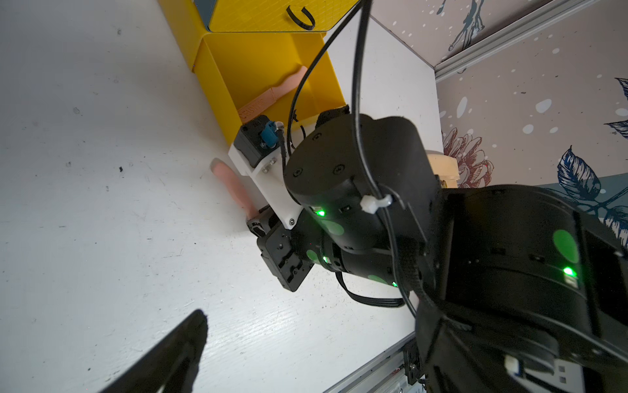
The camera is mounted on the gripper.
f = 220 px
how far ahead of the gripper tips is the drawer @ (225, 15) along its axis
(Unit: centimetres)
18.5 centimetres
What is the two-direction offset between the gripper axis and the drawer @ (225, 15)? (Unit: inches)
Left by 3.1 inches; up by 5.2 inches
